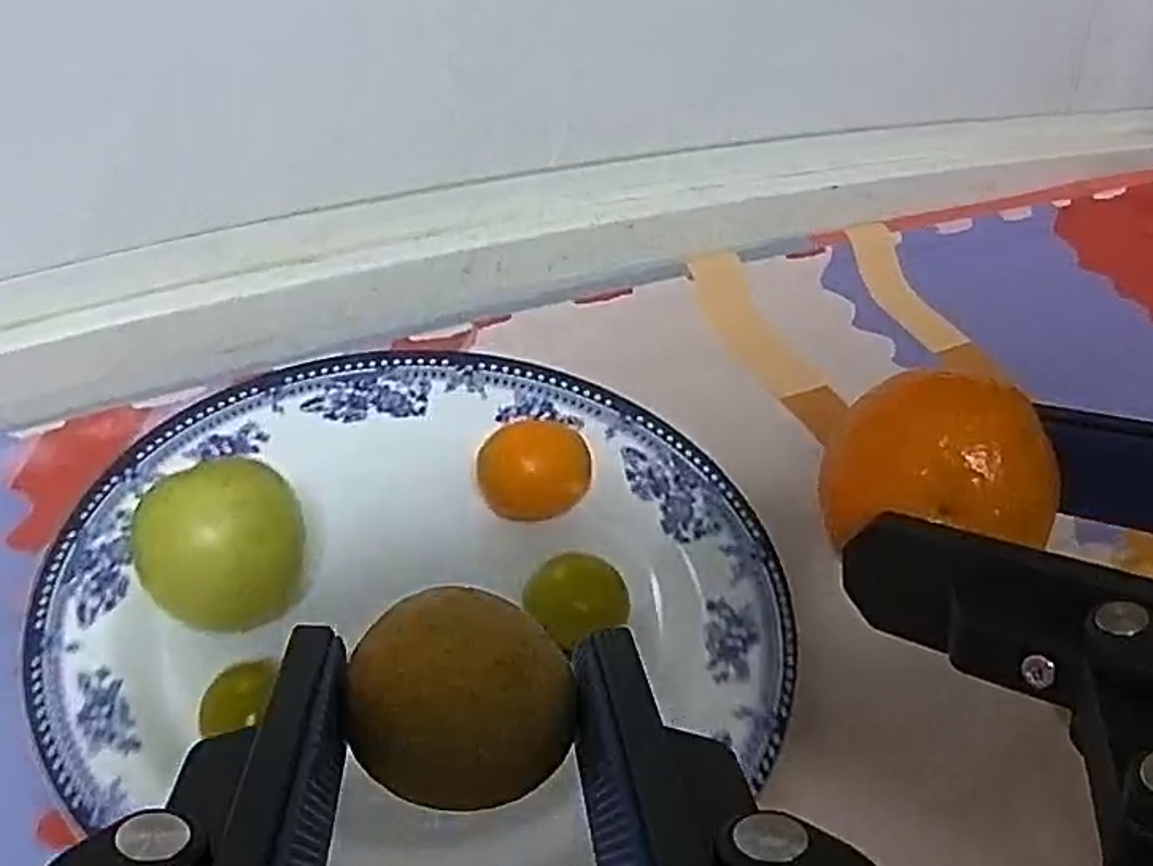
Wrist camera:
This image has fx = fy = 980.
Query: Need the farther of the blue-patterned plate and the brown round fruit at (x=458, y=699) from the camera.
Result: Farther: the blue-patterned plate
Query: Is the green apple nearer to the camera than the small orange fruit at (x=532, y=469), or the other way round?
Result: The green apple is closest.
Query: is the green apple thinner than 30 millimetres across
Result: Nope.
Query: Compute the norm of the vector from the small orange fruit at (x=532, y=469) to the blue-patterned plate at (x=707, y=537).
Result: Estimated: 58 millimetres.
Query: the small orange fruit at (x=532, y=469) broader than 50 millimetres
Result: Nope.
